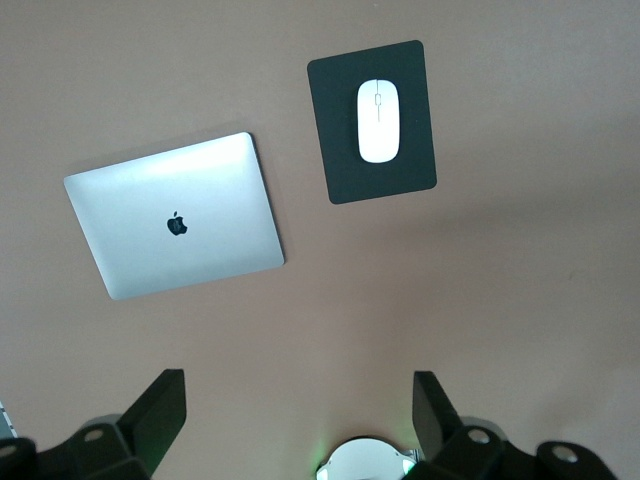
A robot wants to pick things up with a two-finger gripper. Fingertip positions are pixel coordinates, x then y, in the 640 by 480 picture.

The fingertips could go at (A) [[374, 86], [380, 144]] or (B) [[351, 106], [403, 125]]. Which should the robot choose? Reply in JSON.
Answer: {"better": "B", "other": "too_narrow"}

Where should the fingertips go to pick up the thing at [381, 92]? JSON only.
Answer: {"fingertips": [[351, 123], [403, 121]]}

